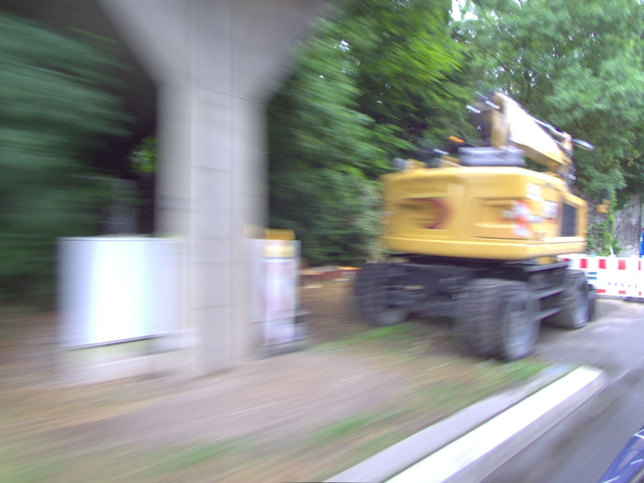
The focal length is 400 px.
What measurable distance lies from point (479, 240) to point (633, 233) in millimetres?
24616

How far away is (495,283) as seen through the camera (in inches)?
204

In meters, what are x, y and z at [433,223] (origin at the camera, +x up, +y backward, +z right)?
(0.25, -5.75, 1.62)

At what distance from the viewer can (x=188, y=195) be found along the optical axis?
4.24m

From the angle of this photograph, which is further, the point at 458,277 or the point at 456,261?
the point at 456,261

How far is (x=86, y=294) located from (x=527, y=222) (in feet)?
17.5

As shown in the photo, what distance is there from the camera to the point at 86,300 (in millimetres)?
4140

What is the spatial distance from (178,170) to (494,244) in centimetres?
410

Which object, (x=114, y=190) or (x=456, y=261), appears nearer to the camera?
(x=114, y=190)

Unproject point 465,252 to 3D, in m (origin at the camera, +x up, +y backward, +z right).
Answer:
(-0.15, -5.49, 1.98)

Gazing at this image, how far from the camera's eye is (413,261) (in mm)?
6395

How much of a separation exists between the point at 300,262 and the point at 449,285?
4598 millimetres

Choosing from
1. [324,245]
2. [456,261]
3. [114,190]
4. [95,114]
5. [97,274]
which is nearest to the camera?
[95,114]

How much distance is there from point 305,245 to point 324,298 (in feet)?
8.16

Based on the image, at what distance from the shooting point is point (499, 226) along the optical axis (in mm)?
5368

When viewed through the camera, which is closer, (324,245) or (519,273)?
(519,273)

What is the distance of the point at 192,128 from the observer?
425 cm

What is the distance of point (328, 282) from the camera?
29.5 feet

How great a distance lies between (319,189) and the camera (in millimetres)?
9046

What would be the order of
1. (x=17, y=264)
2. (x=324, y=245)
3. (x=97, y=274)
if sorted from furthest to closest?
(x=324, y=245) → (x=17, y=264) → (x=97, y=274)

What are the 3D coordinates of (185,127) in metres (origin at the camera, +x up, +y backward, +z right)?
(1.18, -4.29, -1.46)

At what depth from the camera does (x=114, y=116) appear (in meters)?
3.94

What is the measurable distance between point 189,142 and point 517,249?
14.1 feet
